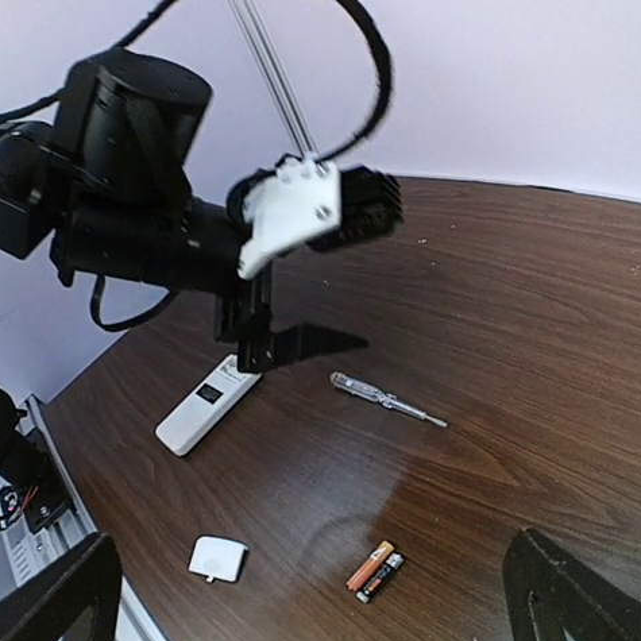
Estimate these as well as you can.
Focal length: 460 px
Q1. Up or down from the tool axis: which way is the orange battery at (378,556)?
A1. To aim directly at the orange battery at (378,556), the end effector must shift, in its own frame, down.

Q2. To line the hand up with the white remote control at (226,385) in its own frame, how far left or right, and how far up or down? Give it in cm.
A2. Go 9.0 centimetres to the left and 17.5 centimetres down.

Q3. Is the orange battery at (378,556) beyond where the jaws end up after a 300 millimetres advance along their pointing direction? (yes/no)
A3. No.

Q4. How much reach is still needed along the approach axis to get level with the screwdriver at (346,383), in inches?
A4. Estimated 12.7 inches.

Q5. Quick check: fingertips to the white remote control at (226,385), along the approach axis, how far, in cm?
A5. 36.1 centimetres or so.

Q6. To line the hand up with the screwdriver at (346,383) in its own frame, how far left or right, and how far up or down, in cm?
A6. To line the gripper up with the screwdriver at (346,383) in its own frame, it should move 3.7 centimetres to the right and 14.8 centimetres down.

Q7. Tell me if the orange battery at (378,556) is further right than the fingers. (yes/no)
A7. Yes.

